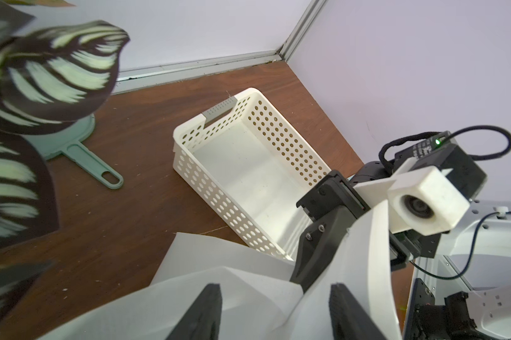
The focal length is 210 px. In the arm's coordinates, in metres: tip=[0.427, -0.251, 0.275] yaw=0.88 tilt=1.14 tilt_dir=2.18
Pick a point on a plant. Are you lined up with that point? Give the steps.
Plant: at (50, 72)
Spot straight below the gripper: (180, 311)
Offset right in the image ~ -0.118 m
Offset up in the image ~ 0.084 m
Image right, in the arm's axes = (cos(yaw), sin(yaw)) = (cos(0.88), sin(0.88)) = (0.637, 0.771)
Image up, in the arm's axes = (-sin(yaw), cos(yaw)) = (-0.771, 0.637)
Move = offset right * image right + offset up * image up = -0.118 * (0.637, 0.771) + 0.084 * (-0.771, 0.637) = (-0.140, -0.037) m
Target = tip + move = (0.427, -0.251) + (-0.140, -0.037) = (0.287, -0.288) m
Distance to move = sqrt((-0.140)**2 + (-0.037)**2) = 0.145 m
Lined up (within 0.02 m)? 0.145 >= 0.02, so no
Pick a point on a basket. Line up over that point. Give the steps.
Basket: at (199, 179)
Spot straight below the gripper: (180, 311)
Offset right in the image ~ -0.017 m (measured parallel to the ground, though from here the point appears right of the landing spot)
Offset up in the image ~ 0.156 m
Image right, in the arm's axes = (cos(yaw), sin(yaw)) = (cos(0.88), sin(0.88)) = (0.637, 0.771)
Image up, in the arm's axes = (-sin(yaw), cos(yaw)) = (-0.771, 0.637)
Move = offset right * image right + offset up * image up = -0.017 * (0.637, 0.771) + 0.156 * (-0.771, 0.637) = (-0.131, 0.086) m
Target = tip + move = (0.427, -0.251) + (-0.131, 0.086) = (0.296, -0.165) m
Distance to move = sqrt((-0.131)**2 + 0.086**2) = 0.157 m
Lined up already (within 0.02 m)? 0.157 >= 0.02, so no
